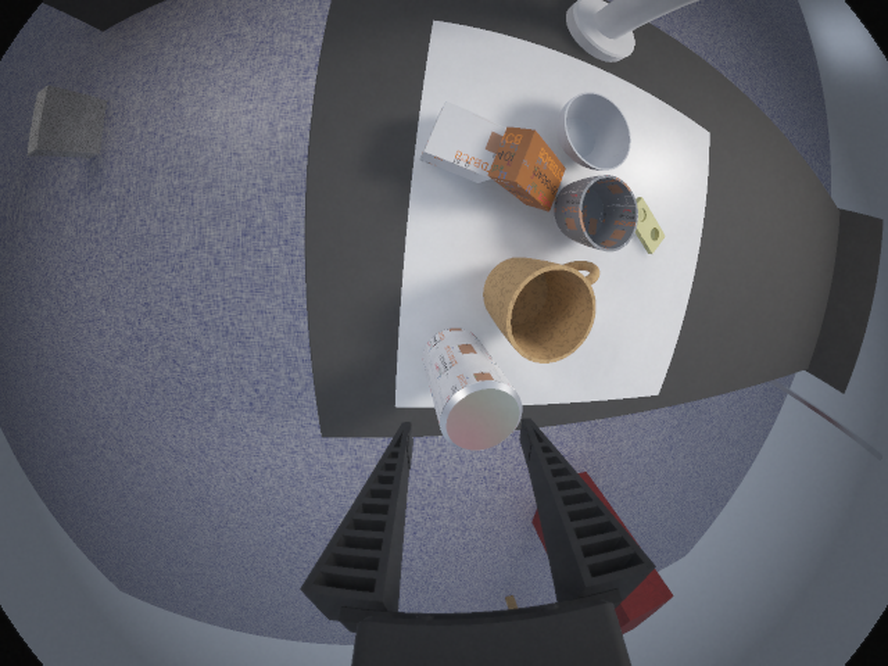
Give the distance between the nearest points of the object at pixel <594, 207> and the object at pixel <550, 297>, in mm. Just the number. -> 14
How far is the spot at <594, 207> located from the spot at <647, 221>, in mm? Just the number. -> 82
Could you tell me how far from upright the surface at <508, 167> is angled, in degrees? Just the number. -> 38
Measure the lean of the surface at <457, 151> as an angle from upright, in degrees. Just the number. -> 90
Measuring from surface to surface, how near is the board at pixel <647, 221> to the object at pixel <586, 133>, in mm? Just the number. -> 69
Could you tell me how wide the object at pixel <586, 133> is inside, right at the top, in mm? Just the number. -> 79
